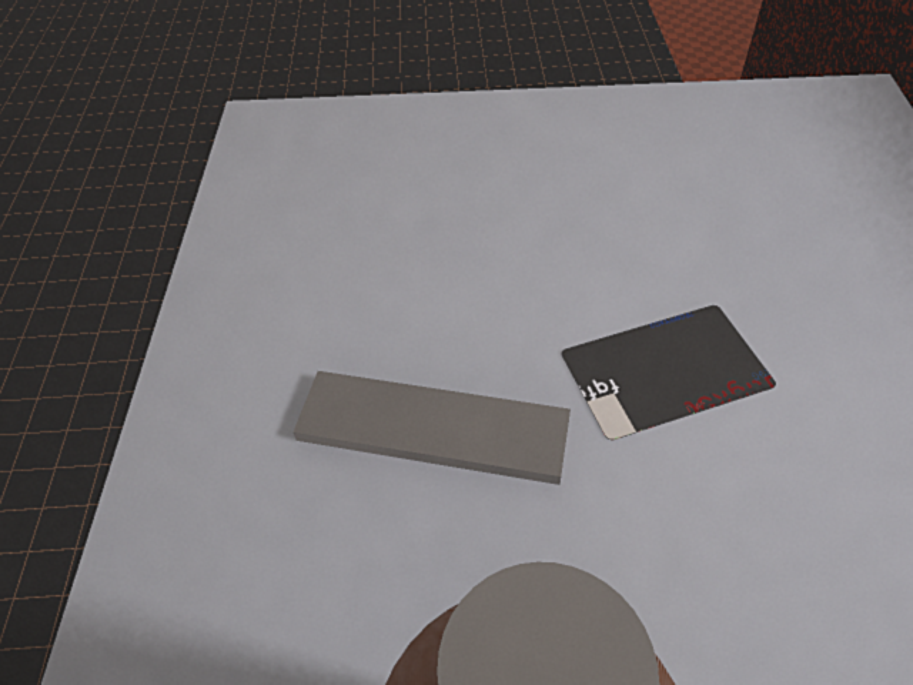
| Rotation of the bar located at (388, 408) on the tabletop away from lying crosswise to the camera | 12 deg |
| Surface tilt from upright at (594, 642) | 90 deg |
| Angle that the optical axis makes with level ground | 51 deg |
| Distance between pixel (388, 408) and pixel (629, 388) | 4.4 in |
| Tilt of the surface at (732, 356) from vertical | 90 deg |
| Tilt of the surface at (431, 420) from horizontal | 0 deg |
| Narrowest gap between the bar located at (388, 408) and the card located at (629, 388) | 0.4 in |
